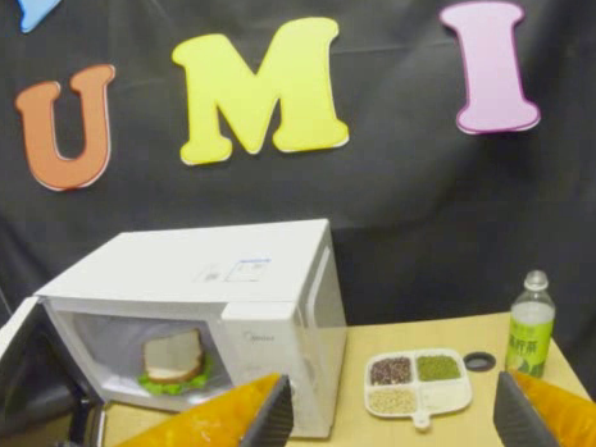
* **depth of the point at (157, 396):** 0.578 m
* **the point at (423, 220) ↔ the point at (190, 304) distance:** 0.526 m
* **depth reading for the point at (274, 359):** 0.436 m
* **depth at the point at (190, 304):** 0.468 m
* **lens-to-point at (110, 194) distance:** 0.936 m
